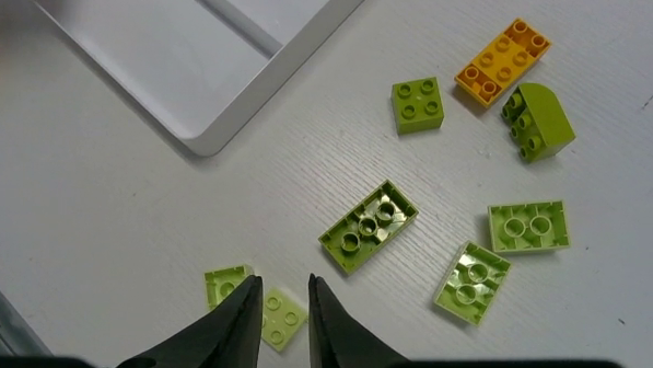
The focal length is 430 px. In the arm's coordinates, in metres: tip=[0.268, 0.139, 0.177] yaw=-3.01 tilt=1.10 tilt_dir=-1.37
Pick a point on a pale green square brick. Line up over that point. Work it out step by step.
Pale green square brick: at (283, 322)
Spot straight below the gripper: (325, 308)
Gap right in the image ≈ -0.027 m
Gap up in the image ≈ -0.011 m
Image right, in the arm's axes = (cos(yaw), sin(yaw)) = (cos(-3.01), sin(-3.01)) = (-0.991, -0.131)
Image up, in the arm's axes = (-sin(yaw), cos(yaw)) = (0.131, -0.991)
Move = gap right * image right + gap up * image up = -0.027 * (-0.991, -0.131) + (-0.011) * (0.131, -0.991) = (0.025, 0.014) m
New position = tip + move = (0.268, 0.139) + (0.025, 0.014) = (0.293, 0.153) m
Length of the move = sqrt(0.025^2 + 0.014^2) = 0.029 m
Lined up already (within 0.02 m)? 0.029 >= 0.02, so no
